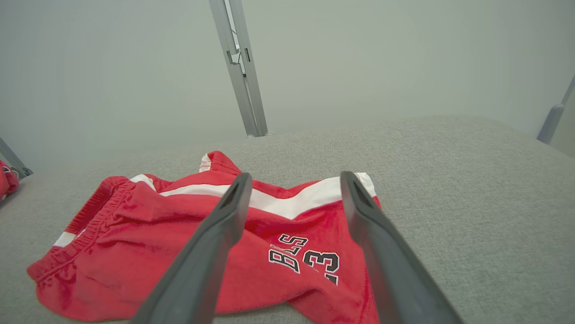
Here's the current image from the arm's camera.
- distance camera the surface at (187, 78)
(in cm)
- About 66.6cm.
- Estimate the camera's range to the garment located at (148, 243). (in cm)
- I'd estimate 19.6cm.
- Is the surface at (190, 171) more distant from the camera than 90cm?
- No.
